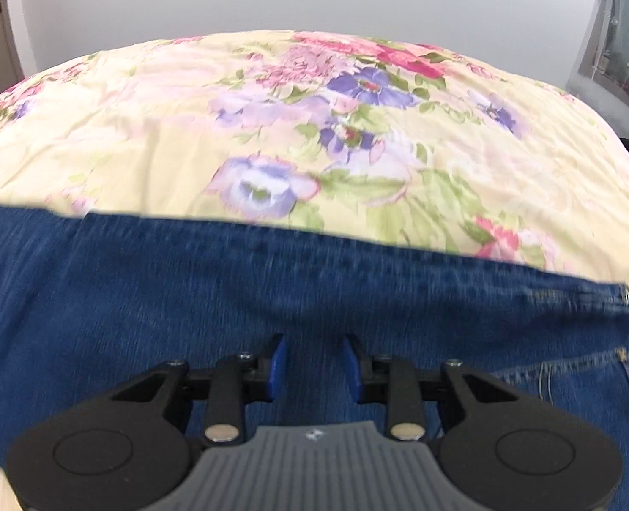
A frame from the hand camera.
Check if the surface at (x=259, y=21) is closer to camera than the pants at (x=193, y=286).
Answer: No.
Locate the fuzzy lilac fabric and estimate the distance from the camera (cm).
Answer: Not in view.
is there a pale yellow bedspread here
Answer: Yes.
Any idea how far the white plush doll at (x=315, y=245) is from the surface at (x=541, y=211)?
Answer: Not visible.
